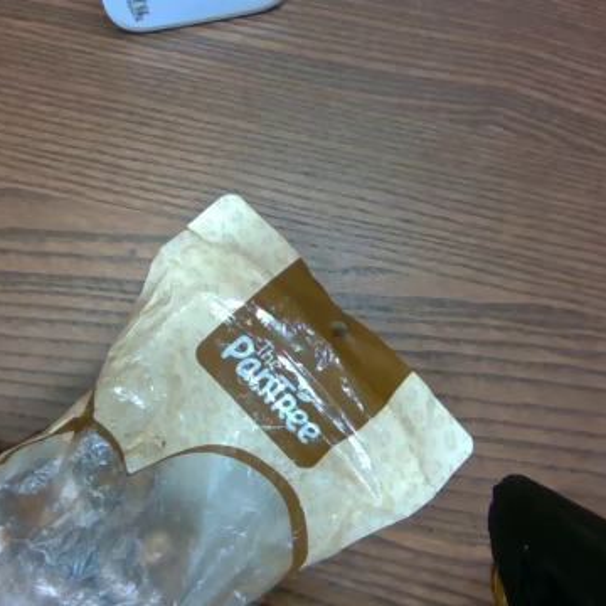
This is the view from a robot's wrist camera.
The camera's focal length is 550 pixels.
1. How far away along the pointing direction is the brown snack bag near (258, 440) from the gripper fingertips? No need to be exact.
Close to 11 cm.
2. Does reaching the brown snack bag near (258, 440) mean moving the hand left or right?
Hmm, right.
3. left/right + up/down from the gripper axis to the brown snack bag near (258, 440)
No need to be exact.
You'd move 1 cm right and 7 cm down.
